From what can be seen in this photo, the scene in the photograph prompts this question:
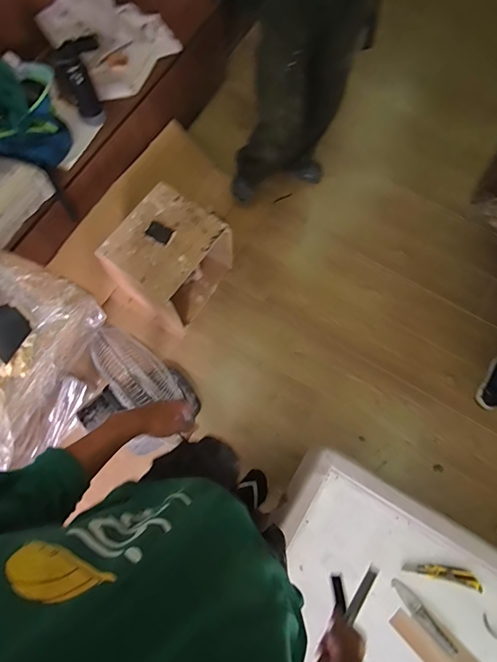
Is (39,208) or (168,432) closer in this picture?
(168,432)

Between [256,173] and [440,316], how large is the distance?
88.3 centimetres

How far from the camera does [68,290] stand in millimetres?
824

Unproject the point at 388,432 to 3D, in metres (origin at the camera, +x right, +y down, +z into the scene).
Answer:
(0.526, 0.383, 1.486)

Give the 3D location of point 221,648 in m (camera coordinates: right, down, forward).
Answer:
(-0.019, 0.227, 0.282)

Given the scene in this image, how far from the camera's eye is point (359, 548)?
3.498 feet

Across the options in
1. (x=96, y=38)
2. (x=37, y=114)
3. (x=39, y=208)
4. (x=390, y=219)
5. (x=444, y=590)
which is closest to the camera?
(x=444, y=590)

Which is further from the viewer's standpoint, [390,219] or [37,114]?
[390,219]

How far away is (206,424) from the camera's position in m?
1.457

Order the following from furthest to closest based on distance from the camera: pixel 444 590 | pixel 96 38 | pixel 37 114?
pixel 96 38
pixel 37 114
pixel 444 590

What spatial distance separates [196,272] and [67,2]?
3.472 feet

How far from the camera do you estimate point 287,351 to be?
1517mm

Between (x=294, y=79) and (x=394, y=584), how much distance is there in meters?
1.408

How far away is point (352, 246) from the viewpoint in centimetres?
170.5

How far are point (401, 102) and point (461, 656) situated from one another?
238.2 cm

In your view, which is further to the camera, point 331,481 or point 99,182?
point 99,182

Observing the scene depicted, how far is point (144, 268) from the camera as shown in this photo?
128.9 cm

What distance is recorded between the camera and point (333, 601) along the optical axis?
29.48 inches

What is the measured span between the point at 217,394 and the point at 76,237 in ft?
2.600

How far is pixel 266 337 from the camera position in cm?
153.9

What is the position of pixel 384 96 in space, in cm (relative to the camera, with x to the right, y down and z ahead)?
(74.6, -128.9, 216.8)

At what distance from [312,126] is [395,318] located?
779mm

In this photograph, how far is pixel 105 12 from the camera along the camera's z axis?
1441mm
